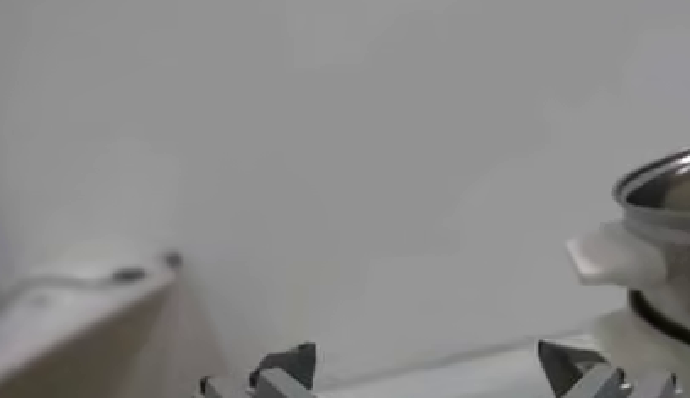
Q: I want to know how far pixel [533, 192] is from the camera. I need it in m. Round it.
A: 0.64 meters, roughly.
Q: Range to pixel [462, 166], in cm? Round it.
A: Pixel [462, 166] sits about 65 centimeters away.
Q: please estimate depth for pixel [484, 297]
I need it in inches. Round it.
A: Estimated at 26 inches.
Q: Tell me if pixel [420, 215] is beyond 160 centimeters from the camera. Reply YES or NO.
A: NO.
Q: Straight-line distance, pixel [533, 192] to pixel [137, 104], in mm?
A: My estimate is 497 millimeters.
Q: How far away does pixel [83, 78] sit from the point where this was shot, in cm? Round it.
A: It's about 73 centimeters away.
